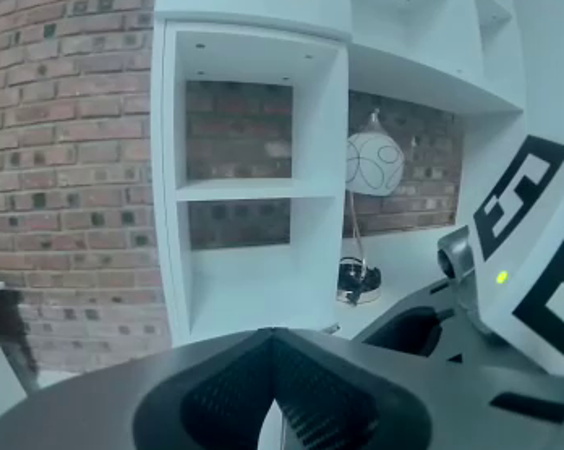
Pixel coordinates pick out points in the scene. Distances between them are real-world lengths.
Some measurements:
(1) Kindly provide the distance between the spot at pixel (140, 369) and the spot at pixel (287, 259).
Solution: 23.2 inches or so.
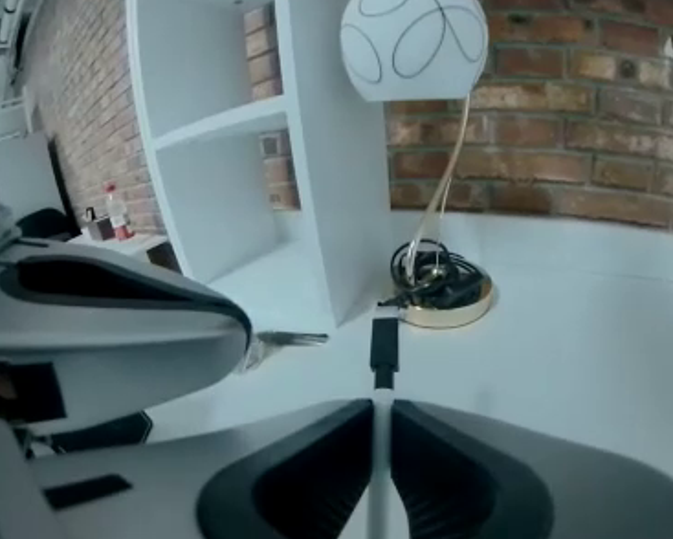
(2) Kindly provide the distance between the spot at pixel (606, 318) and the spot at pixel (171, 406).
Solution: 20.2 inches or so.
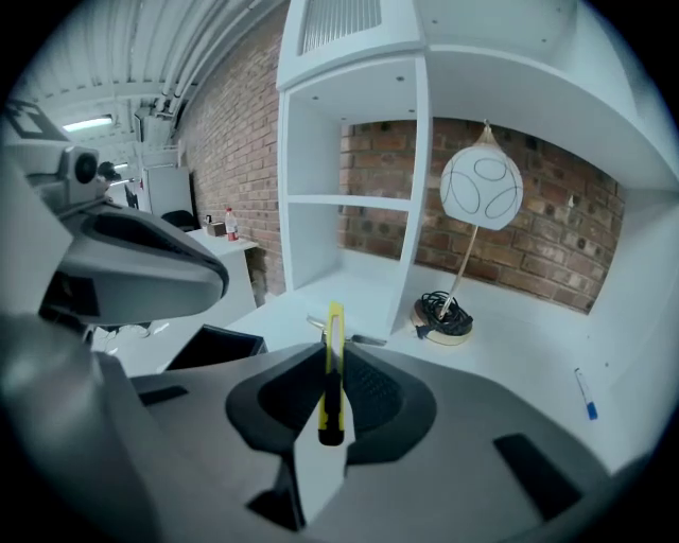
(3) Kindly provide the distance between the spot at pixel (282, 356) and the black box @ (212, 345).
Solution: 5.9 inches or so.
